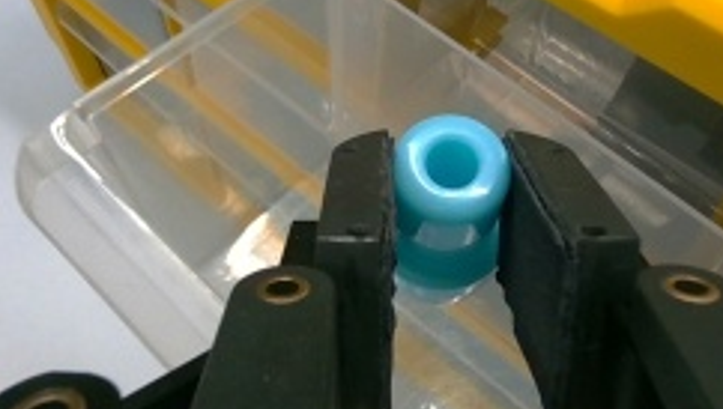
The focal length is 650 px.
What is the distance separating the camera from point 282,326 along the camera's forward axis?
2.60 inches

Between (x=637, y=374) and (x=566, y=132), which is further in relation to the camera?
(x=566, y=132)

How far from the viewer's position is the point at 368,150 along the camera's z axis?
0.331 feet

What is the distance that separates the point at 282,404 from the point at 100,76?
0.443m

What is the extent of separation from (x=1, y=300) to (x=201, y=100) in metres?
0.327

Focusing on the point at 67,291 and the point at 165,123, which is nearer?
the point at 165,123

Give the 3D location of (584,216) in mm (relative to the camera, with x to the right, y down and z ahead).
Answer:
(27, 1, 78)

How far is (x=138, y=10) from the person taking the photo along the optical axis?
1.006 feet

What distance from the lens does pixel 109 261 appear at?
0.108 m

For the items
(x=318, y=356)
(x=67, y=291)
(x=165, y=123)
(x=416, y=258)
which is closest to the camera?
(x=318, y=356)

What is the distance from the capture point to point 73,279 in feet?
1.334

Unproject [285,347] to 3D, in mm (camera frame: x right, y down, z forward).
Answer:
(-7, 13, 63)

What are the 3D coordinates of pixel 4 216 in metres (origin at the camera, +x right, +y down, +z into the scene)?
(-0.227, 0.007, 0.425)

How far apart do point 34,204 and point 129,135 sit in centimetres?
2.2

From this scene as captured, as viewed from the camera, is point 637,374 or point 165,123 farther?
point 165,123

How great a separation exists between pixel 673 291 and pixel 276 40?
10.0 cm

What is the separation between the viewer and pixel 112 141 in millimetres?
121

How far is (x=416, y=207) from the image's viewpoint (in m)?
0.096

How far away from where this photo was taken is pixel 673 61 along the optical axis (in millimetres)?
113

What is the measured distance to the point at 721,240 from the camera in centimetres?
11.0

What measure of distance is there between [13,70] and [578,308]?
0.506m

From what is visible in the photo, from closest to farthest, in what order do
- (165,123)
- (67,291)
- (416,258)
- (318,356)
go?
(318,356), (416,258), (165,123), (67,291)

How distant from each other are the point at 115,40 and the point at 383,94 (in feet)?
0.813
